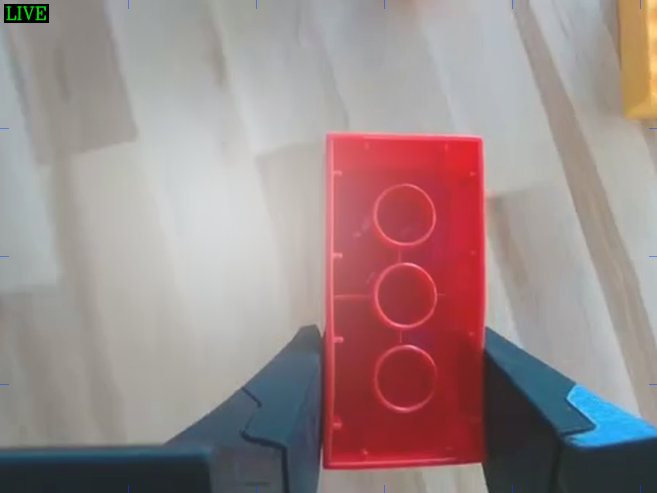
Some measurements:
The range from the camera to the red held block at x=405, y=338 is 4 inches.
